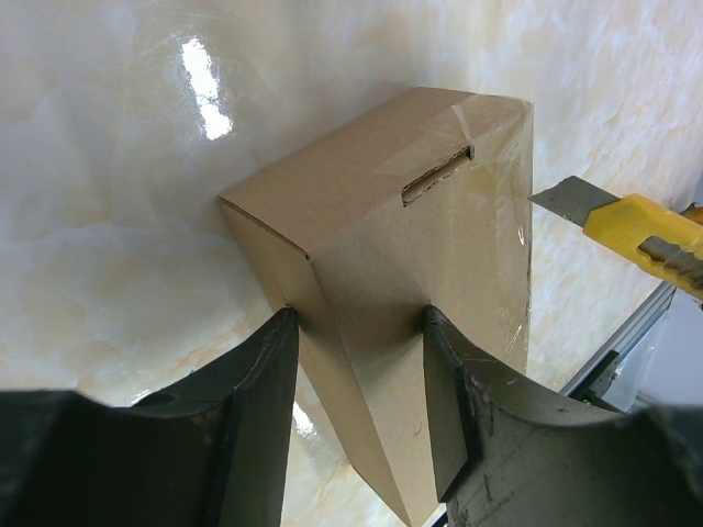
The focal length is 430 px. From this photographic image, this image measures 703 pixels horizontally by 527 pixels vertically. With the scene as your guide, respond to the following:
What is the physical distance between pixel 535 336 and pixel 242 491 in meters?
0.332

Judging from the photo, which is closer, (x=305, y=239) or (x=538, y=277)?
(x=305, y=239)

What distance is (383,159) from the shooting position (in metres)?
0.125

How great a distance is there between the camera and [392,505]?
0.682 feet

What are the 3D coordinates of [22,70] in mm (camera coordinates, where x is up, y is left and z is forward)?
(43, 74, 94)

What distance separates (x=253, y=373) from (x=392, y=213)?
52mm

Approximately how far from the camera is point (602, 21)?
0.240 meters

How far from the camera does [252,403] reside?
0.277ft

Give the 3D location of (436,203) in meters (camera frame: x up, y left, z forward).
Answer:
(0.017, -0.022, 0.121)

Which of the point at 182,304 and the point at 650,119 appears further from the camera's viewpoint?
the point at 650,119

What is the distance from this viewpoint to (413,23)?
157 millimetres

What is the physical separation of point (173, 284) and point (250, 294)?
29 millimetres

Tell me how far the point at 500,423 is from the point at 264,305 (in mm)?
115

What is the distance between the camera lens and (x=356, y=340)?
0.405 ft

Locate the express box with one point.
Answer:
[385,219]

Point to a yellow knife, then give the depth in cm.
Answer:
[643, 233], 13.5 cm

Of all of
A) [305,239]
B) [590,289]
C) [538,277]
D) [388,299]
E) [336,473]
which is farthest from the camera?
[590,289]

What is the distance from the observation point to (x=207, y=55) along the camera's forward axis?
0.381 ft

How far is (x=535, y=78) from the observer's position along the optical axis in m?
0.219
